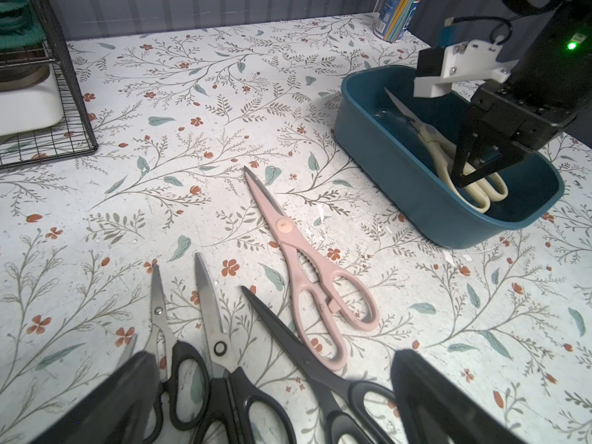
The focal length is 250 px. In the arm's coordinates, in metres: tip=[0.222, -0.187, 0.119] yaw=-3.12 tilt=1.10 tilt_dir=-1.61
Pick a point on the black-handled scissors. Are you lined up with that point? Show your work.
Black-handled scissors: pixel (224, 369)
Spot straight below the gripper: (254, 386)
Error right in the picture ≈ -0.023 m
Error up in the picture ≈ 0.009 m
Picture right, in the arm's axes = (cos(yaw), sin(yaw)) = (cos(-3.12), sin(-3.12)) = (-1.000, -0.022)
Picture up, in the arm's axes = (-sin(yaw), cos(yaw)) = (0.022, -1.000)
Move = error right · picture right + error up · picture up = -0.023 · (-1.000, -0.022) + 0.009 · (0.022, -1.000) = (0.023, -0.008) m
New position = tip + move = (0.222, -0.187) + (0.023, -0.008) = (0.245, -0.195) m
Distance to move = √(0.023² + (-0.008)²) = 0.024 m
Lined up (within 0.02 m)? 0.024 ≥ 0.02, so no
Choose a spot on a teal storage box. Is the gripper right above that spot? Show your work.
Teal storage box: pixel (377, 154)
Spot straight below the gripper: (254, 386)
Error right in the picture ≈ 0.126 m
Error up in the picture ≈ 0.205 m
Picture right, in the arm's axes = (cos(yaw), sin(yaw)) = (cos(-3.12), sin(-3.12)) = (-1.000, -0.022)
Picture up, in the arm's axes = (-sin(yaw), cos(yaw)) = (0.022, -1.000)
Move = error right · picture right + error up · picture up = 0.126 · (-1.000, -0.022) + 0.205 · (0.022, -1.000) = (-0.121, -0.208) m
New position = tip + move = (0.222, -0.187) + (-0.121, -0.208) = (0.101, -0.395) m
Distance to move = √((-0.121)² + (-0.208)²) = 0.241 m
Lined up (within 0.02 m)? 0.241 ≥ 0.02, so no
